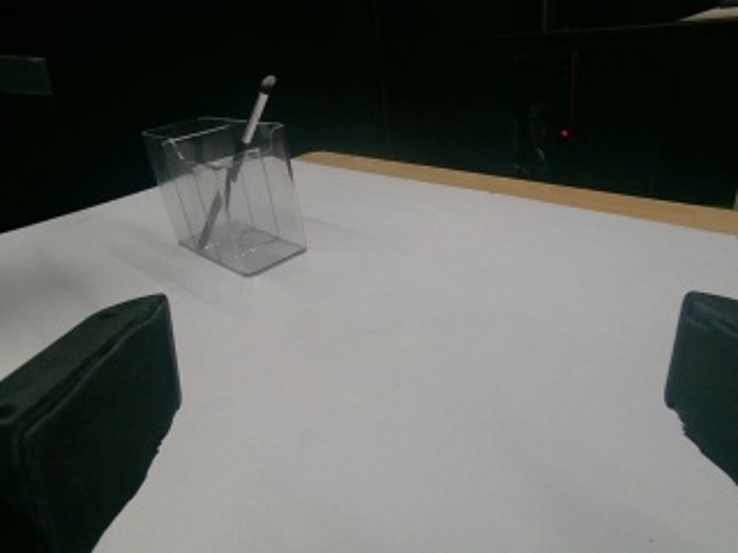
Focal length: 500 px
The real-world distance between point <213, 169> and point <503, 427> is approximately 25.4 centimeters.
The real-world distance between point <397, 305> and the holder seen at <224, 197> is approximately 14.7 centimeters.
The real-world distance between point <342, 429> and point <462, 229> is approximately 23.0 centimeters.
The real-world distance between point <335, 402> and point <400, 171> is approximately 42.6 centimeters.
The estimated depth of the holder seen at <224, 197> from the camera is 35.7 centimeters.
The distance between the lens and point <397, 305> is 31.7 centimeters.
